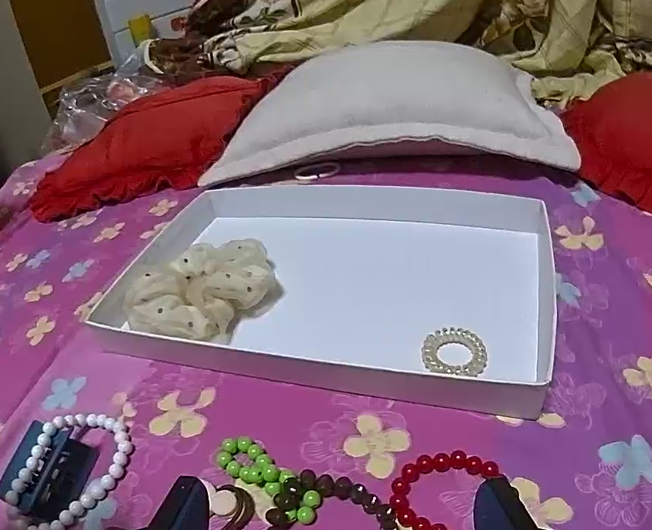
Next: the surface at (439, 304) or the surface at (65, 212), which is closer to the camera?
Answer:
surface at (439, 304)
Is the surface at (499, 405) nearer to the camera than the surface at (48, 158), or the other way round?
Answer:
surface at (499, 405)
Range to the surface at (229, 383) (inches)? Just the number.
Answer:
12.1
